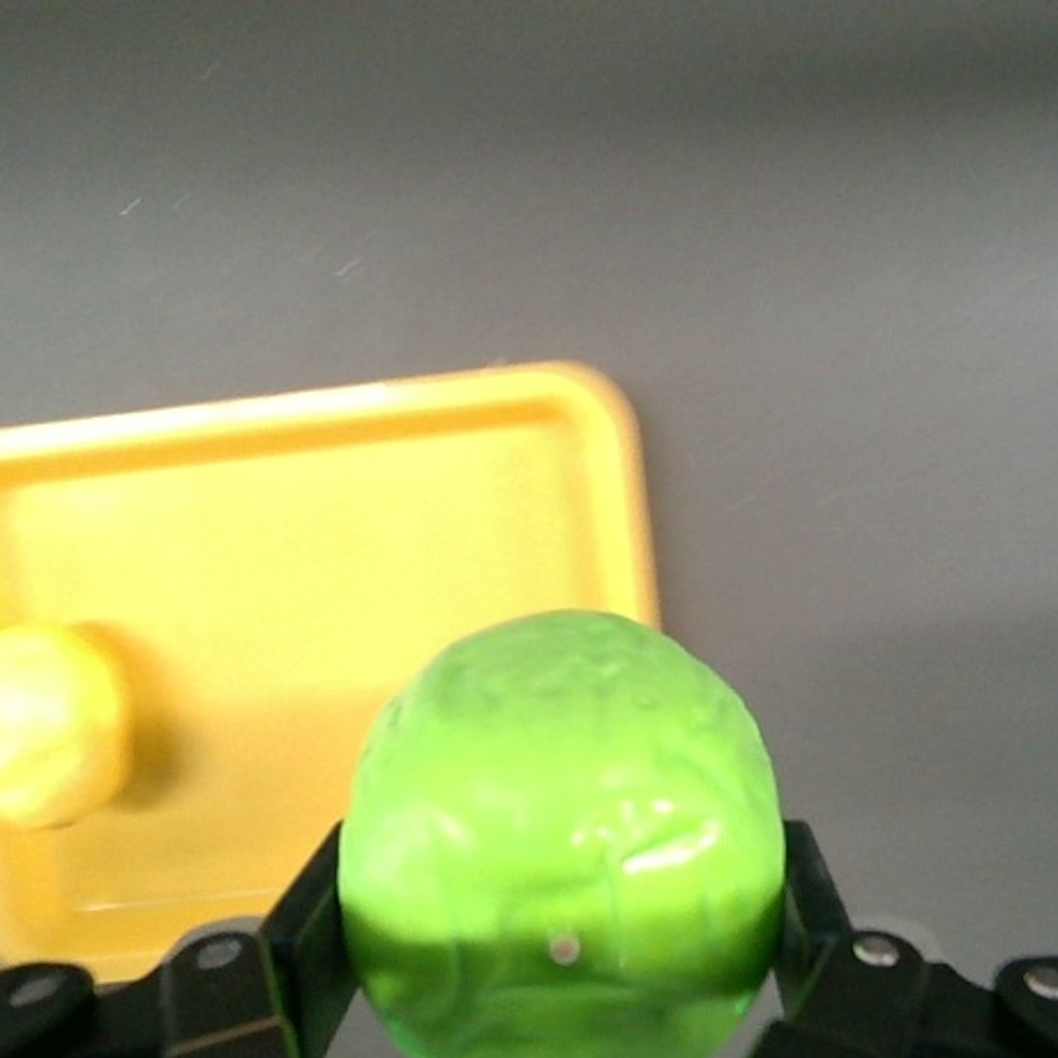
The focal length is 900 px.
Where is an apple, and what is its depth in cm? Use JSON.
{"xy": [561, 865], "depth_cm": 11.6}
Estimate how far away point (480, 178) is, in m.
0.412
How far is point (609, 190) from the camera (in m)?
0.412
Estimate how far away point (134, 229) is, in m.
0.414
